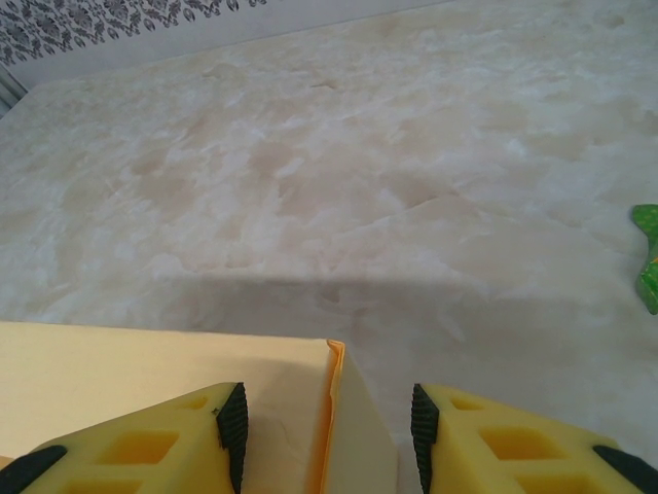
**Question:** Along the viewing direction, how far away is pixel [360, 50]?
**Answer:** Looks like 381 mm.

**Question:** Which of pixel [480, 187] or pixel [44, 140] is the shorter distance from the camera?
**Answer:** Pixel [480, 187] is closer.

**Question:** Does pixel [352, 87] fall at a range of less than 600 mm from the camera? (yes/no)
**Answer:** yes

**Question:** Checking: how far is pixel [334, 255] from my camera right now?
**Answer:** It's about 247 mm away.

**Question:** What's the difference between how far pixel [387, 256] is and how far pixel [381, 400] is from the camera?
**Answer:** Pixel [387, 256] sits 47 mm further back.

